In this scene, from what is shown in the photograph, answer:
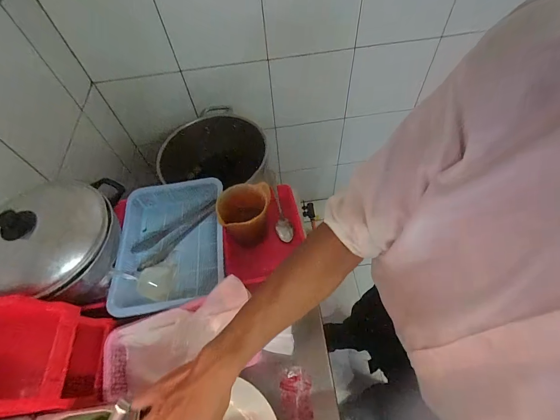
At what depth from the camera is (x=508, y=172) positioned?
7.97 inches

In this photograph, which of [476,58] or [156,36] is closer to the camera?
[476,58]

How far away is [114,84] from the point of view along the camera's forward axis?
1003mm

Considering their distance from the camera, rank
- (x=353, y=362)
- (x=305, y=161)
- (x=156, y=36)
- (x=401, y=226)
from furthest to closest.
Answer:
(x=305, y=161)
(x=353, y=362)
(x=156, y=36)
(x=401, y=226)

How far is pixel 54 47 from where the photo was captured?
0.879m

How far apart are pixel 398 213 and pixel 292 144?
1114 millimetres

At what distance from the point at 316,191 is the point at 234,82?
0.733 meters

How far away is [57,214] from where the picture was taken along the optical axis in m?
0.526

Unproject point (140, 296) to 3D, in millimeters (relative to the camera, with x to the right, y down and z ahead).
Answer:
(-280, 174, 588)

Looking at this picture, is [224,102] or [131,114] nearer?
[131,114]

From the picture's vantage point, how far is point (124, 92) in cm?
103.7

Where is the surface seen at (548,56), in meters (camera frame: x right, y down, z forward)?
(0.164, -0.094, 0.178)

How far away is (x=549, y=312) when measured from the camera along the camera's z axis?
0.195m

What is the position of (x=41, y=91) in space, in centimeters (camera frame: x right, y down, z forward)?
(-74.5, -37.3, 91.4)

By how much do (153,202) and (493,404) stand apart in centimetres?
70.0

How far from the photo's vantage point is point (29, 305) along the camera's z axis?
0.412m

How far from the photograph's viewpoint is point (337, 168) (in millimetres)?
1526

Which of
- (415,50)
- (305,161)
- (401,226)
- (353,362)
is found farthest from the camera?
(305,161)

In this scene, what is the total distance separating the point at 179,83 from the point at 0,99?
0.532 metres

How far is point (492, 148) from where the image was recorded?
207 mm

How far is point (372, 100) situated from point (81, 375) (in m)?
1.272

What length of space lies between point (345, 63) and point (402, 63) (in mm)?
225

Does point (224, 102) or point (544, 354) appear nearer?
point (544, 354)
